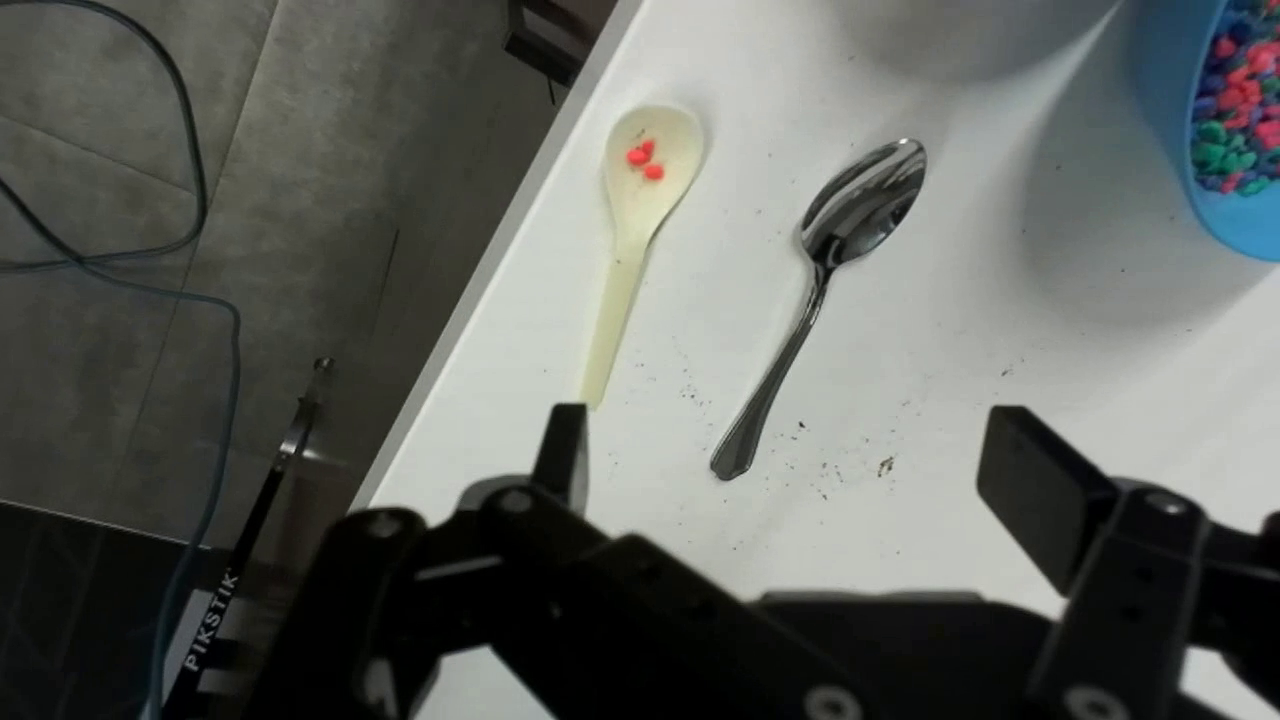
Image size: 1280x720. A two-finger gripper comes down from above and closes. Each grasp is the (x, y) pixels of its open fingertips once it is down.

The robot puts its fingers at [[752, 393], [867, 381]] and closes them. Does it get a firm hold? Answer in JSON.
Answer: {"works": false, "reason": "slips"}

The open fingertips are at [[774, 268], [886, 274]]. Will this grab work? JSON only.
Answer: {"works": false, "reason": "slips"}

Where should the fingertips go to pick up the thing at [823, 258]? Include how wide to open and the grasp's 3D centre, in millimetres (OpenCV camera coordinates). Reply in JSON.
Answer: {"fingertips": [[756, 197], [914, 255]], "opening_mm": 82, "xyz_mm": [81, -57, 308]}

